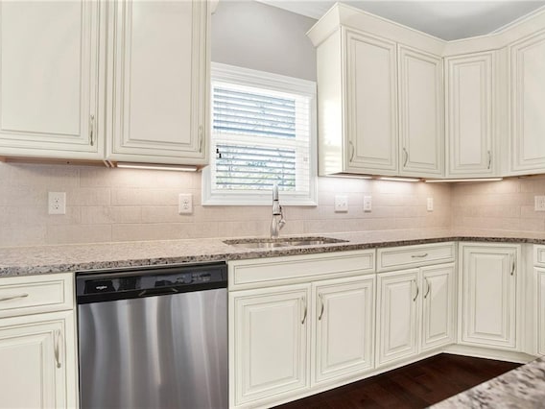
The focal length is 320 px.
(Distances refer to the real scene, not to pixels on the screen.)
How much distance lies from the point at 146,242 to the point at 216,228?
0.46 meters

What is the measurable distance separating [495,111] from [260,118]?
1.90 metres

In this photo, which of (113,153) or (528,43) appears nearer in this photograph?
(113,153)

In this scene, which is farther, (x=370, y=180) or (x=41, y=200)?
(x=370, y=180)

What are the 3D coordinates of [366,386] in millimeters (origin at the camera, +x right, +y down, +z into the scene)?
(604, 1176, 2090)

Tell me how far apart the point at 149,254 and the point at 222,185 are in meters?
0.89

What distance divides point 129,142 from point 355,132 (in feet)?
5.00

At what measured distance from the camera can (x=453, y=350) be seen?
8.22 feet

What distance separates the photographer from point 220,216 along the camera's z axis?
2267 mm

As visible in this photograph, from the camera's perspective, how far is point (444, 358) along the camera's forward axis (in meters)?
2.46

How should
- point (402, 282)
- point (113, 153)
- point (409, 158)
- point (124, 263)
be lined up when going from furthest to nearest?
point (409, 158), point (402, 282), point (113, 153), point (124, 263)

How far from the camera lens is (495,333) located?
7.76 ft

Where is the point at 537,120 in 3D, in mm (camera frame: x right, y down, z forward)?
(1971, -624, 2403)

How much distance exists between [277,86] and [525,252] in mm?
2136

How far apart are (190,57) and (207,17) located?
0.27 metres

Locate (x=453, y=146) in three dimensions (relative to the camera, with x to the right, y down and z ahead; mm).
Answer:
(1515, -486, 2709)

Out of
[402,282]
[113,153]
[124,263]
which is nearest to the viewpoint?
[124,263]

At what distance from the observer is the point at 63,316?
1336mm

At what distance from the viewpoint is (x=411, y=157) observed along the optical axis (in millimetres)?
2584

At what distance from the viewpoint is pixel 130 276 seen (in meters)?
1.41

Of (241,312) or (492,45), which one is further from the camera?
(492,45)

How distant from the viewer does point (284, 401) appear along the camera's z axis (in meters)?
1.81

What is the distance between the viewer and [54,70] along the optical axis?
5.17ft
